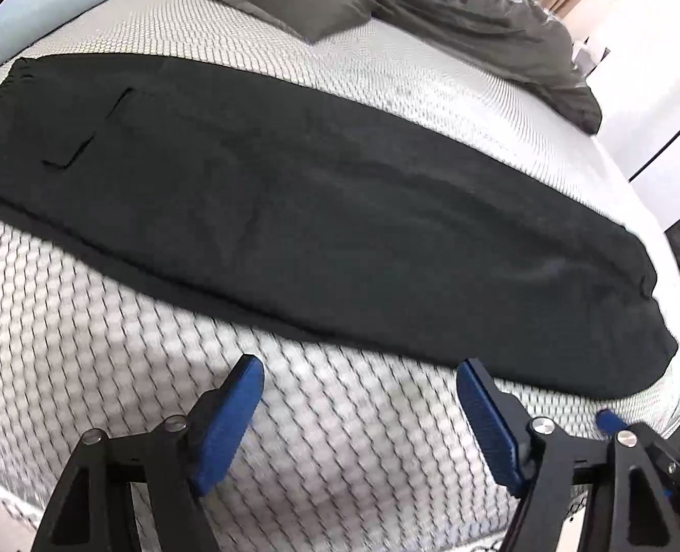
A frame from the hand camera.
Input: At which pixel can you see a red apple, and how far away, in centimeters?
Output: not found
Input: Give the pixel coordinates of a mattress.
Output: (343, 458)
